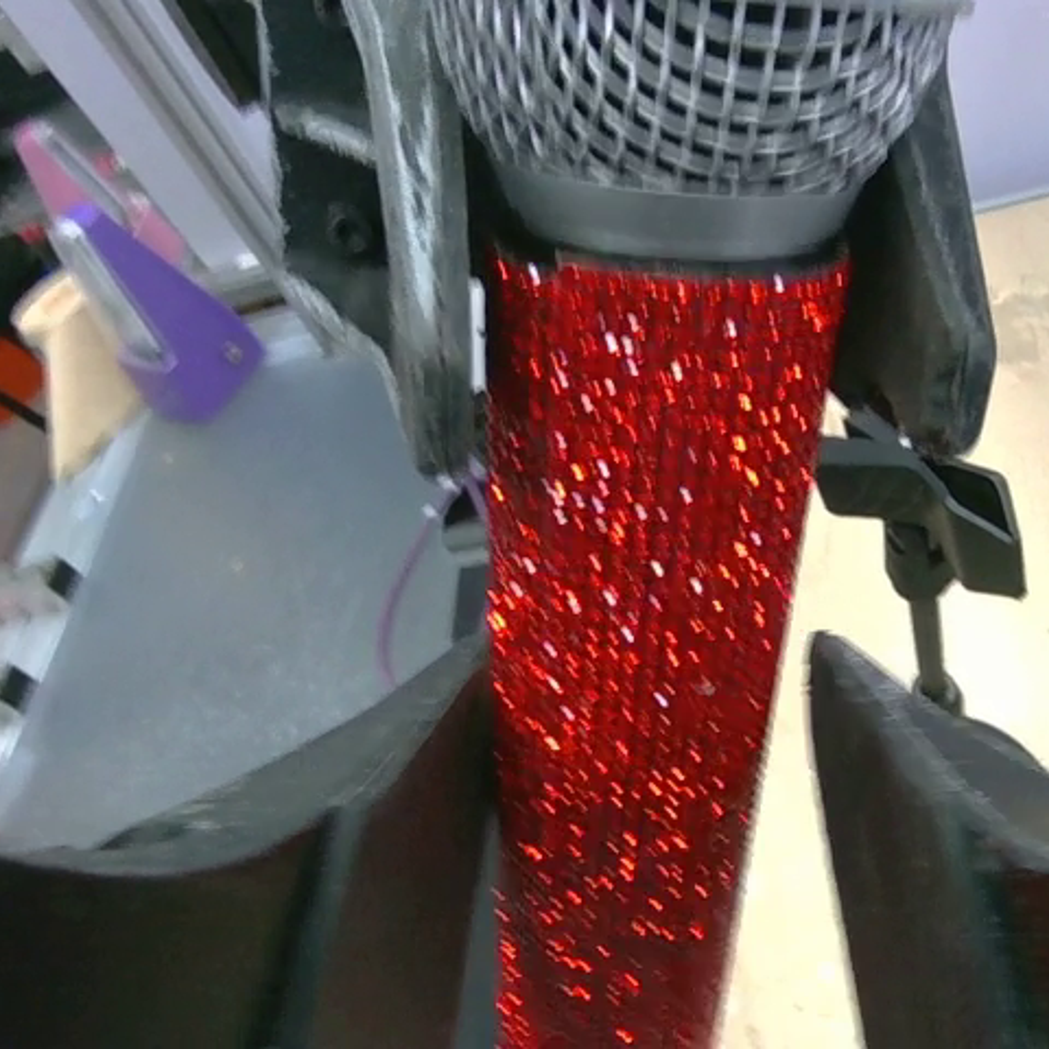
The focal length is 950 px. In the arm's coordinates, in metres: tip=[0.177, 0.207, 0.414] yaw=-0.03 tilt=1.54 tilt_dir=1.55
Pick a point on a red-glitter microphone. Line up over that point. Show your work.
Red-glitter microphone: pixel (691, 121)
Going straight down, the gripper lands at: (647, 705)
Gap right in the image ~ 0.028 m
Gap up in the image ~ 0.005 m
Image right, in the arm's axes = (cos(yaw), sin(yaw)) = (cos(-0.03), sin(-0.03)) = (1.000, -0.030)
Image up, in the arm's axes = (-sin(yaw), cos(yaw)) = (0.030, 1.000)
Move = gap right * image right + gap up * image up = 0.028 * (1.000, -0.030) + 0.005 * (0.030, 1.000) = (0.028, 0.004) m
Target = tip + move = (0.177, 0.207) + (0.028, 0.004) = (0.205, 0.211) m
Distance to move = sqrt(0.028**2 + 0.004**2) = 0.028 m
Lined up before the move (within 0.02 m)? 0.028 >= 0.02, so no
